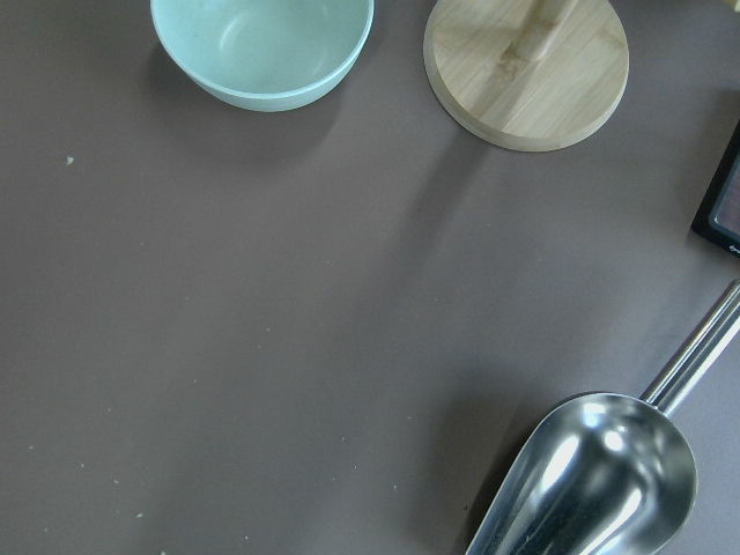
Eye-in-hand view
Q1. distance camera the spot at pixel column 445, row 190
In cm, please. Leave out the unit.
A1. 36.8

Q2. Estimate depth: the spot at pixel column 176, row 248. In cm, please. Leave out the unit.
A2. 34.7

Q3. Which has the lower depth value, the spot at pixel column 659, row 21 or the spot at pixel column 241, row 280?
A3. spot at pixel column 241, row 280

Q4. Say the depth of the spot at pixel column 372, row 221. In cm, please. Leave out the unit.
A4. 35.9

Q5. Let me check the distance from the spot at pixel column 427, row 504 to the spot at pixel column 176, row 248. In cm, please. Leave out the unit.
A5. 22.6

